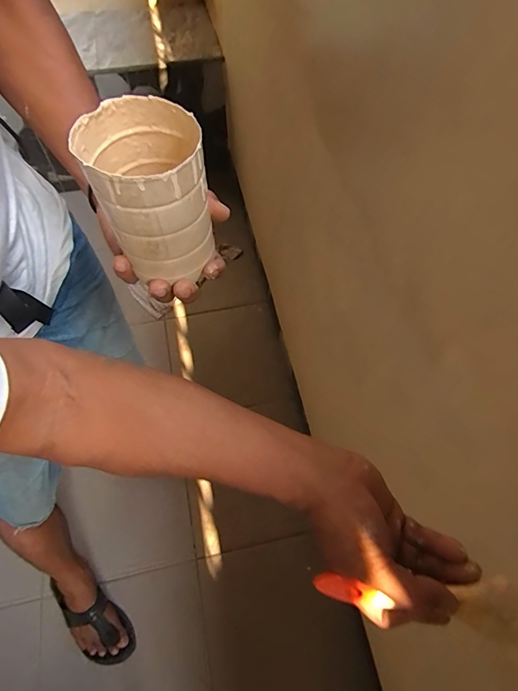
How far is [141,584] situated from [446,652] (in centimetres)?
73.1

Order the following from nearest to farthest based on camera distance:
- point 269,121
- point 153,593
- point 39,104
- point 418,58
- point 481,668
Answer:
point 39,104 < point 418,58 < point 481,668 < point 269,121 < point 153,593

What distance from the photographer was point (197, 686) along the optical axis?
948mm

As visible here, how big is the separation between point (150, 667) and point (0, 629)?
18.57 inches

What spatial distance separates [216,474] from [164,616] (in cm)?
92.4

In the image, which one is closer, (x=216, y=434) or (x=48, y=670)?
(x=216, y=434)

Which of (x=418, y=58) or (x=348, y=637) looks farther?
(x=348, y=637)

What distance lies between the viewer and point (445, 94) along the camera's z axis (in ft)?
1.48

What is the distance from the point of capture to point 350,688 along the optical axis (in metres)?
0.92

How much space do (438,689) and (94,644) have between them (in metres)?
0.76

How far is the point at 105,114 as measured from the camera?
296 millimetres

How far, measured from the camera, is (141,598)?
1.03m

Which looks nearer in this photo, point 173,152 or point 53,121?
point 173,152

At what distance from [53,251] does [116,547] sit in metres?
0.86

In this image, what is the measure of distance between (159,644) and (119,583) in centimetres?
17.4

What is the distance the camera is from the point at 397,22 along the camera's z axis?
1.492 ft

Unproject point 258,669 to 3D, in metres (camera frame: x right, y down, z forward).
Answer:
(-0.001, 0.751, 0.940)

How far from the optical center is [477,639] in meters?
0.63

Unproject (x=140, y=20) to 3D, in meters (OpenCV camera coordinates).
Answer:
(-0.474, -1.301, 1.626)

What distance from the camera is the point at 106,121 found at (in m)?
0.30

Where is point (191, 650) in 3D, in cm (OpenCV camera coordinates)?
(-16.3, 73.7, 98.2)

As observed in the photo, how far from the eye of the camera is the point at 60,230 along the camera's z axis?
53.6cm

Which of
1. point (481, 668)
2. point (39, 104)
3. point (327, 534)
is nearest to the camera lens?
point (327, 534)
